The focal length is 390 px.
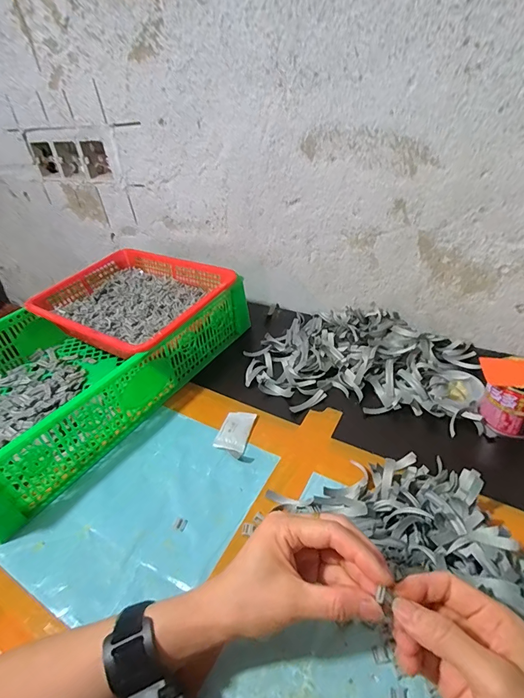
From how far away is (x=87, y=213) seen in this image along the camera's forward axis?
897 millimetres

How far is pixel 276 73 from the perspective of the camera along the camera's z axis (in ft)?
1.714

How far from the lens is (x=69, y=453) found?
1.529ft

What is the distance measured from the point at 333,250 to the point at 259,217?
0.466ft

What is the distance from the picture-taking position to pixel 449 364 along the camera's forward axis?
536mm

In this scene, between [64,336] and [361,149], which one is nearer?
[361,149]

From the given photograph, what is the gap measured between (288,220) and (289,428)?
344 mm

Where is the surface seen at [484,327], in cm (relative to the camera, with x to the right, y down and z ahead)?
(33.0, -3.2, 57.1)

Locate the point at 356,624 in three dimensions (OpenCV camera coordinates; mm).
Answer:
(79, 231, 321)

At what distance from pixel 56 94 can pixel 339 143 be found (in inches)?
22.48

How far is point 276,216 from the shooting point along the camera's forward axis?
2.122ft

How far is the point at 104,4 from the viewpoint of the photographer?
58.9 cm

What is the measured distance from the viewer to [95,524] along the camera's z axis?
418 mm

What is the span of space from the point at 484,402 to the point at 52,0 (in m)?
0.889

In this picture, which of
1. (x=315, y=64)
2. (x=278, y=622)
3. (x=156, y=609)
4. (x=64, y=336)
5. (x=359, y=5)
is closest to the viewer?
(x=278, y=622)

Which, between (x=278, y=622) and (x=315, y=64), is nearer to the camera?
(x=278, y=622)

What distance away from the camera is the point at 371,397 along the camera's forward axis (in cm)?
52.3

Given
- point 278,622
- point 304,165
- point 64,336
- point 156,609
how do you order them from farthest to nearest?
1. point 64,336
2. point 304,165
3. point 156,609
4. point 278,622

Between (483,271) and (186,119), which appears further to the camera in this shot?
(186,119)

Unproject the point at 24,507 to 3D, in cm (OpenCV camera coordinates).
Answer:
(-26.4, 17.6, 42.7)

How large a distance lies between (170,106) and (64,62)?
24.1 cm

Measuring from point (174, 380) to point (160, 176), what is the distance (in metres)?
0.404

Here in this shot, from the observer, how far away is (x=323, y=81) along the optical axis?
1.626 feet
